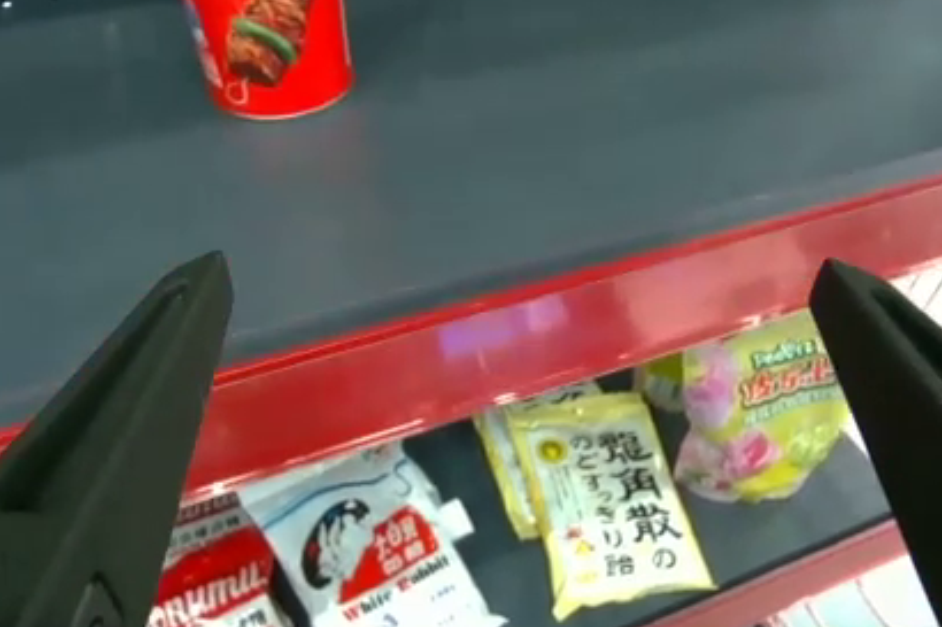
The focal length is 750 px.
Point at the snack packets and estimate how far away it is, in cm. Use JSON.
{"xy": [607, 499], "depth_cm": 63.7}
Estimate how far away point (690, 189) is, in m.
0.29
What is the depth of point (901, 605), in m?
1.01
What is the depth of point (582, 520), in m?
0.62
